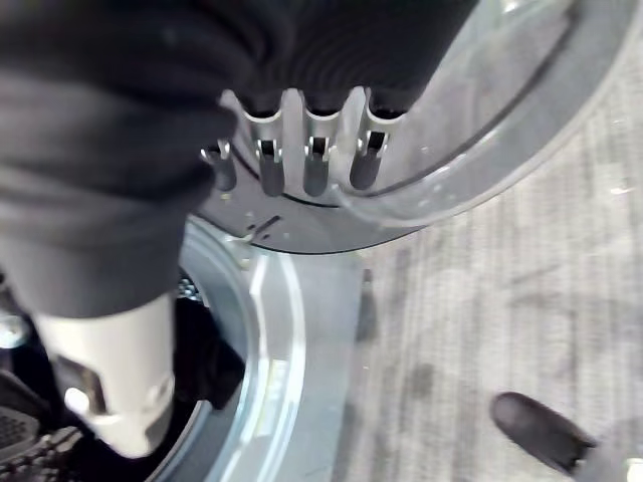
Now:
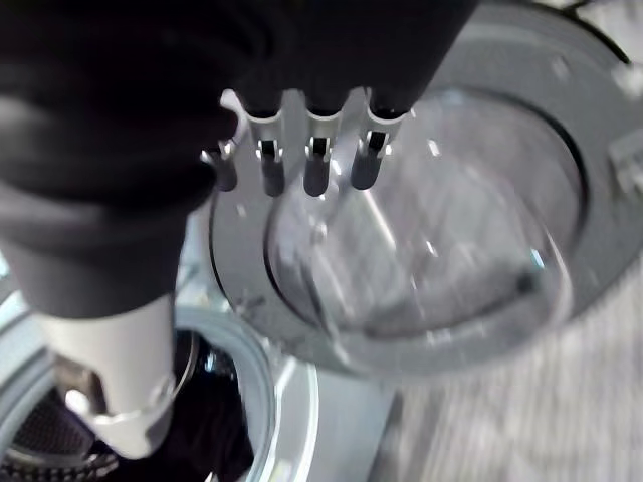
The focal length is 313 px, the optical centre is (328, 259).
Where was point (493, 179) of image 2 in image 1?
moved
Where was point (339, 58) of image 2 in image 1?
on the gripper
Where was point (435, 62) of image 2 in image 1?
on the gripper
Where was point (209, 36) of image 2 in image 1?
on the gripper
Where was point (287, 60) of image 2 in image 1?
on the gripper
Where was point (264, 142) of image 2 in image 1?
on the gripper
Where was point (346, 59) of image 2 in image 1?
on the gripper
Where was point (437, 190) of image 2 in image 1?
moved
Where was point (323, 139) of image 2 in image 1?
on the gripper
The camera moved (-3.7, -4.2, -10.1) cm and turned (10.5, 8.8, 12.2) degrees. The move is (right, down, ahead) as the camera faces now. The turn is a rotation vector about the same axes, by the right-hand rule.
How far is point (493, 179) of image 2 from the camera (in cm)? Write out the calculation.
In image 1: it moved, so can't triangulate
Depth by eye ≈ 5.3 cm
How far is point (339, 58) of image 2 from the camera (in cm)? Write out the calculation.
In image 1: it moves with the camera, so can't triangulate
Depth by eye ≈ 6.5 cm
